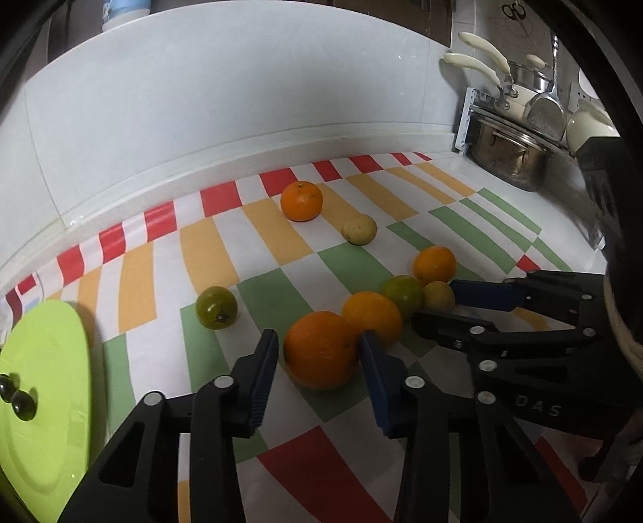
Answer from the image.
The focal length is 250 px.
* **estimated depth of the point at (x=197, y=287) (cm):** 17.7
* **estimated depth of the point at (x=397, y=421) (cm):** 6.5
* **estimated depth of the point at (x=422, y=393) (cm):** 7.0
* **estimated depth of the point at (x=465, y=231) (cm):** 23.6
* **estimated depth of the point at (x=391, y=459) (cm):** 9.7
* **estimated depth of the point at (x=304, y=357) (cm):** 10.7
